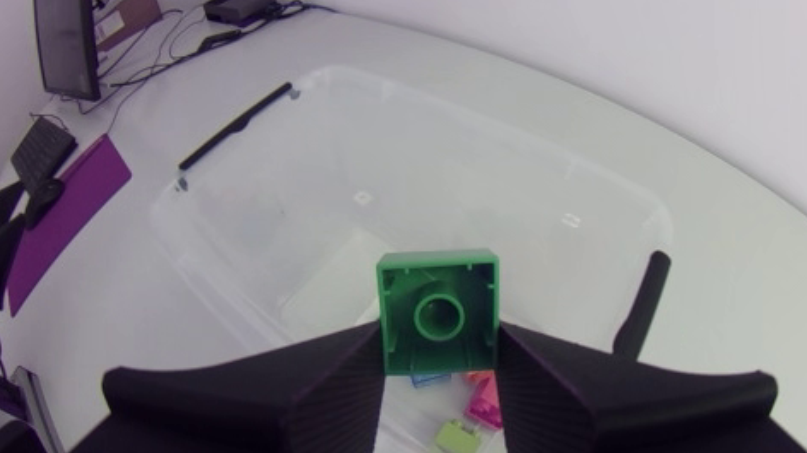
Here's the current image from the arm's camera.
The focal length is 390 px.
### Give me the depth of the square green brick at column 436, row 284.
It's roughly 10.7 cm from the lens.

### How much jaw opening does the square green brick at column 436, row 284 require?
Somewhere near 3.2 cm.

